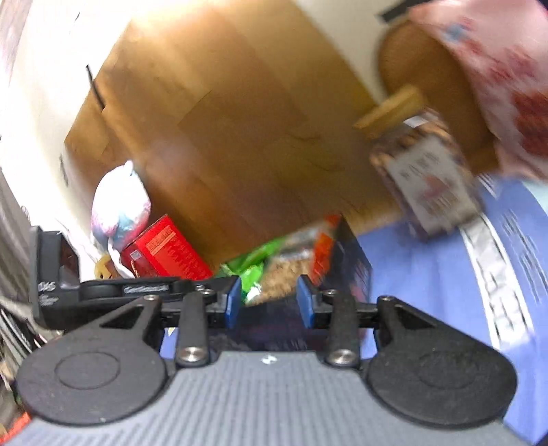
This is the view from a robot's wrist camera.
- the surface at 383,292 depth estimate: 23.7 cm
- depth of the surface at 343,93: 29.0 cm
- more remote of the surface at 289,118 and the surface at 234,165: The surface at 234,165
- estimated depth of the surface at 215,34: 29.0 cm
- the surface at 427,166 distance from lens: 21.1 cm
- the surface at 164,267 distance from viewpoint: 43.4 cm
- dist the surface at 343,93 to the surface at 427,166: 14.8 cm
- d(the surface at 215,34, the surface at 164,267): 39.6 cm
